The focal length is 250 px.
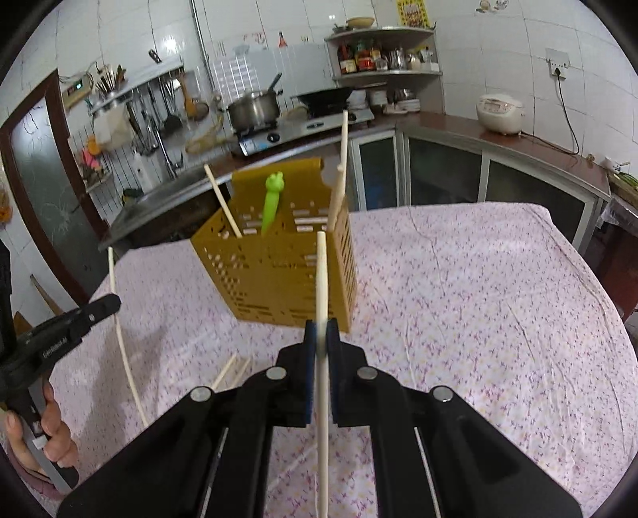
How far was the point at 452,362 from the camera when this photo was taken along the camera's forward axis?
208 mm

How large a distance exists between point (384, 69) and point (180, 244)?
1.573 m

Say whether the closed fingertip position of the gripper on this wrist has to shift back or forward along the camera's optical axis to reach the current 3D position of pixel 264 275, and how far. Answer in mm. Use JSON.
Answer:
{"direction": "forward", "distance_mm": 106}

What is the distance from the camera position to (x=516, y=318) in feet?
0.717

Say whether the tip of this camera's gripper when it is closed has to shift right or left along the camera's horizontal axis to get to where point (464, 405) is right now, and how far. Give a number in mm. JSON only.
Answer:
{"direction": "right", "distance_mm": 43}

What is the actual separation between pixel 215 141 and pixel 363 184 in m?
0.899

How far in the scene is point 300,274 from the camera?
8.80 inches

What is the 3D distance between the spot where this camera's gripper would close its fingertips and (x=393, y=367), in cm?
13.6

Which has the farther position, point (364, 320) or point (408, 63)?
point (408, 63)

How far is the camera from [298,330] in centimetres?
28.1

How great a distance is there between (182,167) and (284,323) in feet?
4.140

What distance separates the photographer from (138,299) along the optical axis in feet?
1.226

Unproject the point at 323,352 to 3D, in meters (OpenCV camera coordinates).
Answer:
(0.002, 0.045, 0.116)

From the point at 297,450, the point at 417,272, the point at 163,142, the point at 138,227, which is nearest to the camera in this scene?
the point at 297,450

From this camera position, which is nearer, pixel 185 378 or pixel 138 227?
pixel 185 378

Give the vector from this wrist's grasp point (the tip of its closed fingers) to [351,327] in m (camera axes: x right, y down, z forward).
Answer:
(0.035, 0.038, 0.142)

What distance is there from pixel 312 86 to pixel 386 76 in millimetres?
551

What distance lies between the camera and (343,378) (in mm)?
78

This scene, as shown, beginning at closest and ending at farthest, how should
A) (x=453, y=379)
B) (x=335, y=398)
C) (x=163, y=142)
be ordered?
(x=335, y=398) → (x=453, y=379) → (x=163, y=142)

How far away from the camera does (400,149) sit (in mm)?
1205

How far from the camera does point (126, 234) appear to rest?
0.779 meters

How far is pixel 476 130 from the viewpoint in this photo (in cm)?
89.8

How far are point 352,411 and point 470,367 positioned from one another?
0.203 metres

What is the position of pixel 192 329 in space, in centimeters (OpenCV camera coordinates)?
(-17.9, 9.6, 30.2)

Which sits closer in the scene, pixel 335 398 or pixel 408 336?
pixel 335 398

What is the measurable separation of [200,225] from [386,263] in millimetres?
916

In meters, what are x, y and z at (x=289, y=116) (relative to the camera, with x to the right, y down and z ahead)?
(-0.187, -0.898, 1.317)
